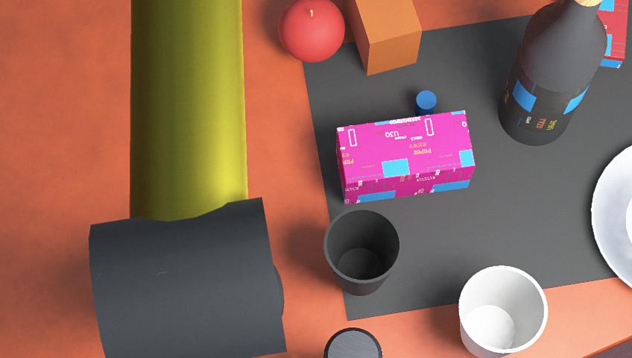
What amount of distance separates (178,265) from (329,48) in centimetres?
67.4

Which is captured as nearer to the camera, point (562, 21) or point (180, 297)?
point (180, 297)

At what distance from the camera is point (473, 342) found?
1.18 m

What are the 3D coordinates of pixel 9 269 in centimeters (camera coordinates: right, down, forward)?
(-31.3, 9.2, 129.2)

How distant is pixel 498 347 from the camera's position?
1.26m

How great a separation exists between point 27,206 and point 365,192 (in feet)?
1.15

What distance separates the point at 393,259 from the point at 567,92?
22.9 cm

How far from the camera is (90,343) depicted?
126.8 centimetres

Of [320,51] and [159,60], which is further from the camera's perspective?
[320,51]

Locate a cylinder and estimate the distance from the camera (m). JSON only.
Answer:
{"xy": [425, 104], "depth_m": 1.312}

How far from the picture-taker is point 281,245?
1.30 metres

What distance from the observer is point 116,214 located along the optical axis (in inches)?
51.60

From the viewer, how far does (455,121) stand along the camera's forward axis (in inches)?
49.75

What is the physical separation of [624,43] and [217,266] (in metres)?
0.79

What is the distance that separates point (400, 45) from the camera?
1.30m

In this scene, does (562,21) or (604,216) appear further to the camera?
(604,216)

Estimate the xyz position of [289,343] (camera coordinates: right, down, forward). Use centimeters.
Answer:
(-2.6, 16.4, 126.8)

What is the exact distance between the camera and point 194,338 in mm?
679
